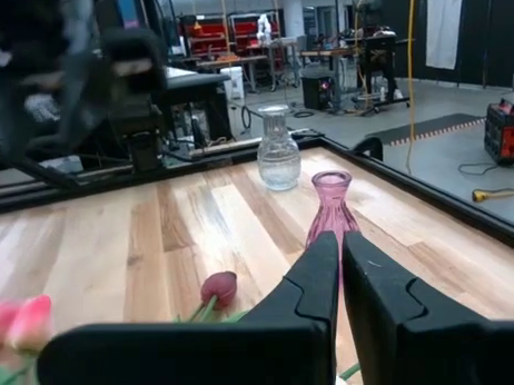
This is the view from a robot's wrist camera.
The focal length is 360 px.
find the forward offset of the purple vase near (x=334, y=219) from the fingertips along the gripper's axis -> 216 mm.
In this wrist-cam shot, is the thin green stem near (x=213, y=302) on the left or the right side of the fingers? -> Left.
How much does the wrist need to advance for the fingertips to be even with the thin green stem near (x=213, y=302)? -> 187 mm.
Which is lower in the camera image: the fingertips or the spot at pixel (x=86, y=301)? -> The spot at pixel (x=86, y=301).
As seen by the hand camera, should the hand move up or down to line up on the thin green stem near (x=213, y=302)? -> Down.
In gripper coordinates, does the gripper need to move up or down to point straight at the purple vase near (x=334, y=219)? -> Down.
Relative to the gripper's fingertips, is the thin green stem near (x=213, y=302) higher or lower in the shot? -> Lower.
